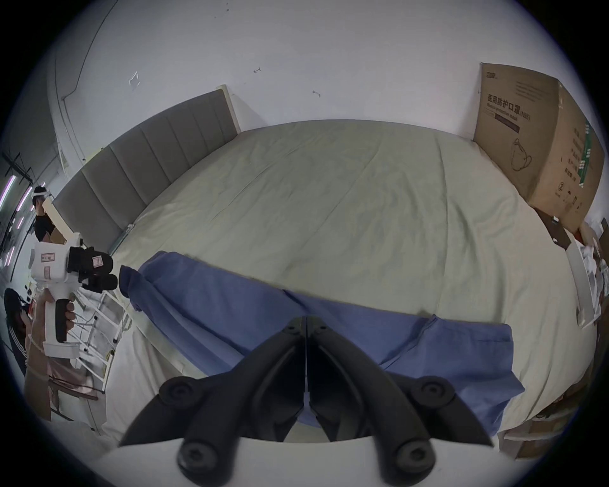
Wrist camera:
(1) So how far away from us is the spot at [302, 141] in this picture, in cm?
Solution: Close to 63.6 centimeters.
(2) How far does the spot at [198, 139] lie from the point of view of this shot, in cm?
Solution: 77.2 centimeters, roughly.
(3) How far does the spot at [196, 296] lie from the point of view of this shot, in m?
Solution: Roughly 0.243 meters from the viewpoint.
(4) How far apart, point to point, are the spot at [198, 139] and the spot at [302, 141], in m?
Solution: I'd say 0.613 meters.
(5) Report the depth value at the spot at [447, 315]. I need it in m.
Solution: Approximately 0.181 meters.
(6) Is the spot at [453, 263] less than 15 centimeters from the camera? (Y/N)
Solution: N.
